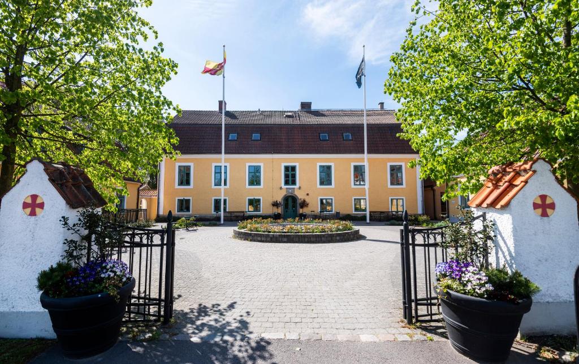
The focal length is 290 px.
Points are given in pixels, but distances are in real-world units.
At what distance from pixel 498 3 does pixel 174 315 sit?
7.17m

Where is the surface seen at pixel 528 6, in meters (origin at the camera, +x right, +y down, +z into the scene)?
(3.76, -2.76, 4.52)

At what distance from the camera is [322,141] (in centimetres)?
2778

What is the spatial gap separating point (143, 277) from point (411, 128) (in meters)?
7.32

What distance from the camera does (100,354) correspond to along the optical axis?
11.9 ft

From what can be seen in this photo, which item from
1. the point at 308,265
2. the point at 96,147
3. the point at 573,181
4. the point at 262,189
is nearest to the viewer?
the point at 573,181

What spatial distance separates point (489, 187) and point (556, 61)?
1.92 meters

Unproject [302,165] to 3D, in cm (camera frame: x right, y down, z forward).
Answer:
(126, -153, 2730)

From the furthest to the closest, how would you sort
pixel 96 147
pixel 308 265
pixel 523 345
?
1. pixel 308 265
2. pixel 96 147
3. pixel 523 345

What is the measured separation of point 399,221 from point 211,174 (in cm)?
1722

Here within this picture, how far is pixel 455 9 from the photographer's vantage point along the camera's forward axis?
5.23 metres

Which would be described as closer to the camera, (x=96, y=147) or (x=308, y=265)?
(x=96, y=147)

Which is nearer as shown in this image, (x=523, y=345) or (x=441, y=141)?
(x=523, y=345)

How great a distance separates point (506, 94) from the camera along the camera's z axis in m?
4.70

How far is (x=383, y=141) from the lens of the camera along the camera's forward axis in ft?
90.4

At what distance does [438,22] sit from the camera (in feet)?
18.9

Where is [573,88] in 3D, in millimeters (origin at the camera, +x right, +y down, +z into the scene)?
(3695, -1217, 3732)

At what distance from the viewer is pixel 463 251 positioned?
4.16m

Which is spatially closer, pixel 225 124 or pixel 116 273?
pixel 116 273

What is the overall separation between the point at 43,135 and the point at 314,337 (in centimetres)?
694

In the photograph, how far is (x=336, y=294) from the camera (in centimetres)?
596

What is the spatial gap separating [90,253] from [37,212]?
0.88 meters

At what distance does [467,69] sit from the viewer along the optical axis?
4855 mm
